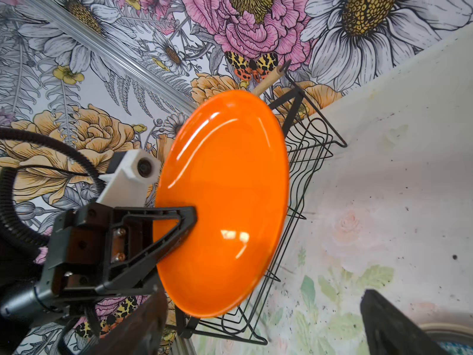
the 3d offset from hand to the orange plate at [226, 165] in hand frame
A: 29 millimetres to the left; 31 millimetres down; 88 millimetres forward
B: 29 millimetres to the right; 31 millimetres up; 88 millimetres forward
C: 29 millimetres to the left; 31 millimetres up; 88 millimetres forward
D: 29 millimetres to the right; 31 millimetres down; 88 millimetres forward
C
